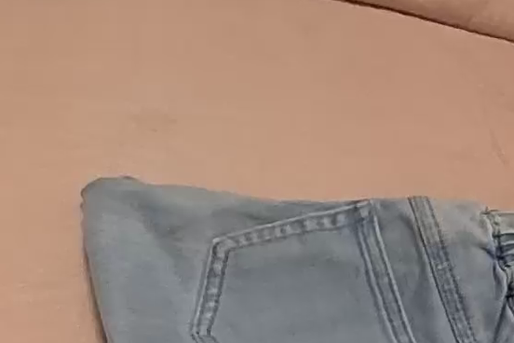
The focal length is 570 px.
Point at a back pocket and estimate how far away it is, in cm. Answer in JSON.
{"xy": [301, 324], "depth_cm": 26.9}
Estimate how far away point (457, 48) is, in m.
0.623
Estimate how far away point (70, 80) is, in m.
0.448
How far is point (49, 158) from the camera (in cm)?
37.3
